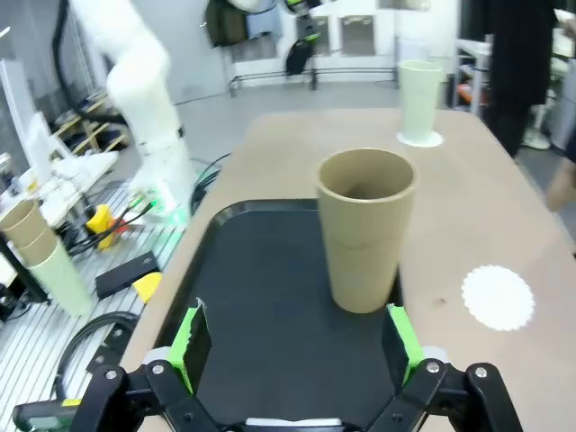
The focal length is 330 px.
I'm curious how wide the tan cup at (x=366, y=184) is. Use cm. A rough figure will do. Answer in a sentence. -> The real-world width of the tan cup at (x=366, y=184) is close to 7 centimeters.
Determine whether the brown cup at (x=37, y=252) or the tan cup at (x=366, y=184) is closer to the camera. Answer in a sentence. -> The nearer to the camera, of the brown cup at (x=37, y=252) and the tan cup at (x=366, y=184), is the tan cup.
